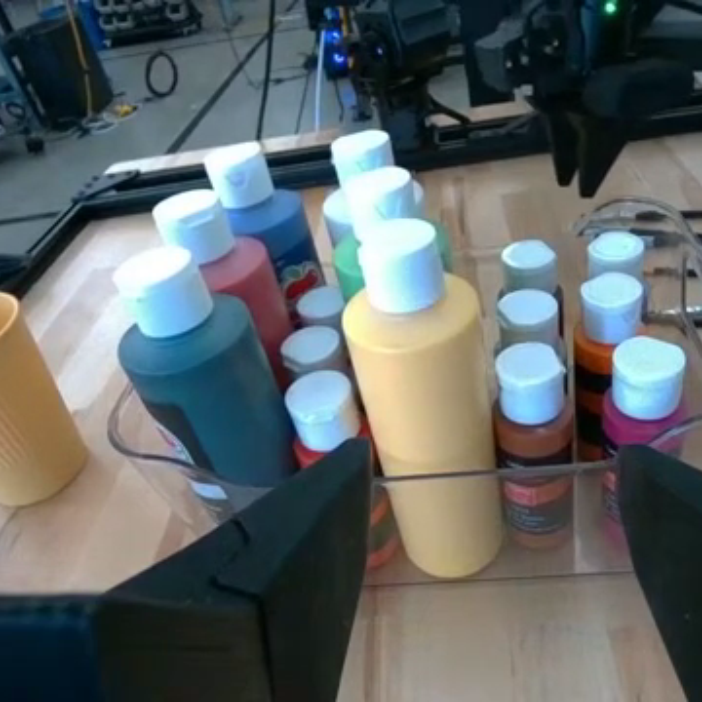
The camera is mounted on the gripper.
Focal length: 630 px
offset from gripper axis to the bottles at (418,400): Left by 1.8 centimetres, down by 3.3 centimetres.
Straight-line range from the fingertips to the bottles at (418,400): 11.0 centimetres.
